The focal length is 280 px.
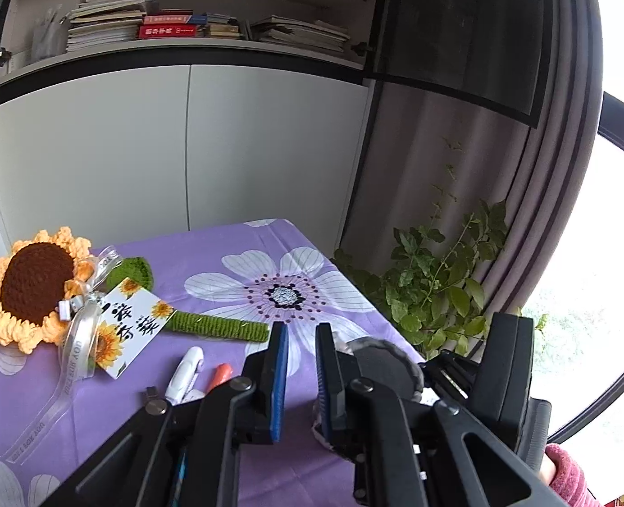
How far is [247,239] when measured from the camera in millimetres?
472

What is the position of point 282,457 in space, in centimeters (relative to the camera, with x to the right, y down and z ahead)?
(-2.4, 17.7, 19.2)

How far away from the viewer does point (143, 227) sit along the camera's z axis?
59.2 centimetres

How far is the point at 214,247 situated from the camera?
0.437 meters

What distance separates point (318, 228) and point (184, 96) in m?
0.599

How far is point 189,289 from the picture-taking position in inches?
13.61

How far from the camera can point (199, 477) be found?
41mm

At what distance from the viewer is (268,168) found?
70.8 centimetres

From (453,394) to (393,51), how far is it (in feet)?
2.696

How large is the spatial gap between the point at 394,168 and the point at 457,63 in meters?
0.393

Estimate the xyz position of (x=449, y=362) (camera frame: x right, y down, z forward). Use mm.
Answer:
(117, 90, 199)

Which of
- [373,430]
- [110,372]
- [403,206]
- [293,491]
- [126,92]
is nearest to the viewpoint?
[373,430]

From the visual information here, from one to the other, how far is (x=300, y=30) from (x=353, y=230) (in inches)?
28.28

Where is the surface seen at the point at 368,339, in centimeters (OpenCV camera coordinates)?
(4.3, 6.5, 20.1)

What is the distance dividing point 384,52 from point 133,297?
84.5 centimetres

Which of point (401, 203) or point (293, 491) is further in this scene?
point (401, 203)

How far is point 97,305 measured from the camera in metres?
0.222

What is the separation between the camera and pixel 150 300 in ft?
0.894

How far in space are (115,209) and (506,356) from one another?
71.2 centimetres

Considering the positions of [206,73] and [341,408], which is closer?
[341,408]

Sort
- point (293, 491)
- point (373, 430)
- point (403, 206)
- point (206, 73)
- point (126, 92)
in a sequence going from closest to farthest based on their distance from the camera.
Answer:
point (373, 430) → point (293, 491) → point (126, 92) → point (206, 73) → point (403, 206)

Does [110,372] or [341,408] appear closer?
[341,408]

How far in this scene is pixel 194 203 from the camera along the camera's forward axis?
0.643 m
